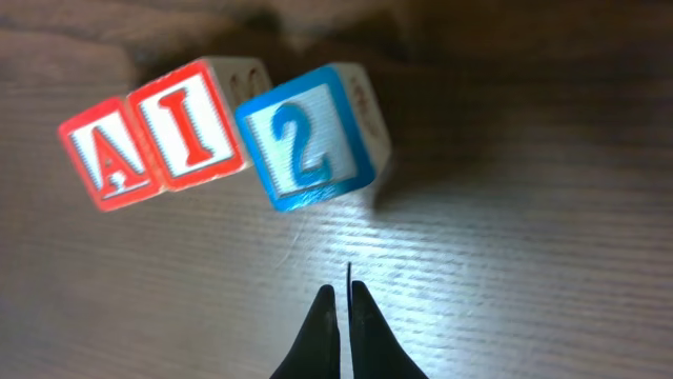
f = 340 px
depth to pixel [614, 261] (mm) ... 100
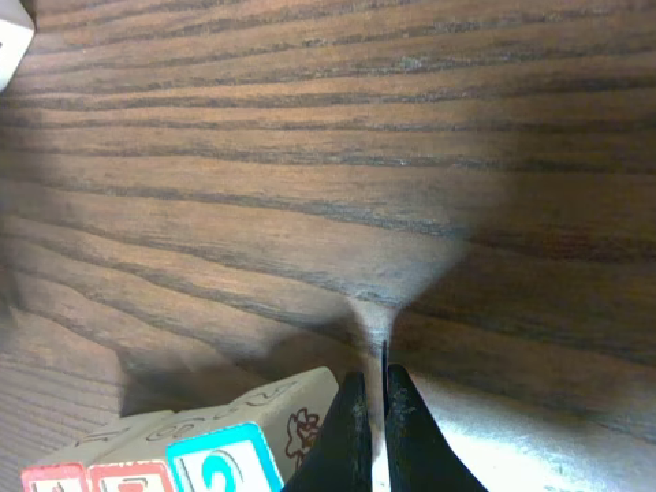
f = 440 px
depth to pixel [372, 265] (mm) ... 105
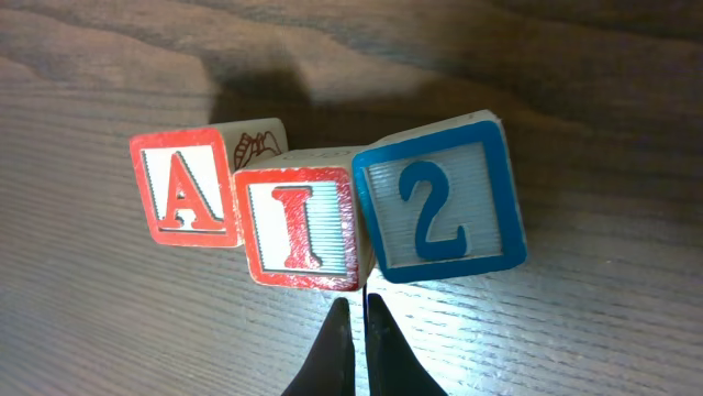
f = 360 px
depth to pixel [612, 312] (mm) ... 93
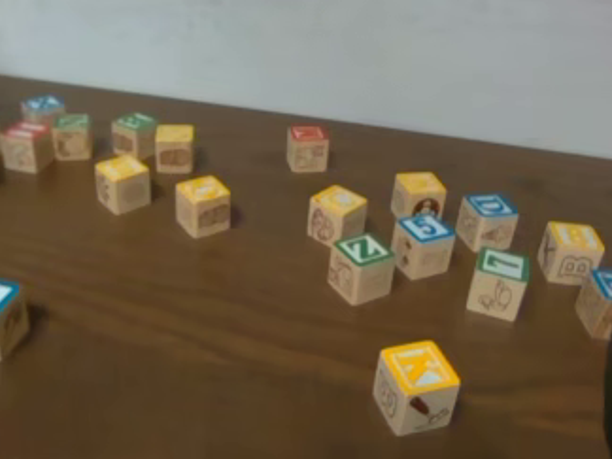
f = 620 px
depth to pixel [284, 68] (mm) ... 608
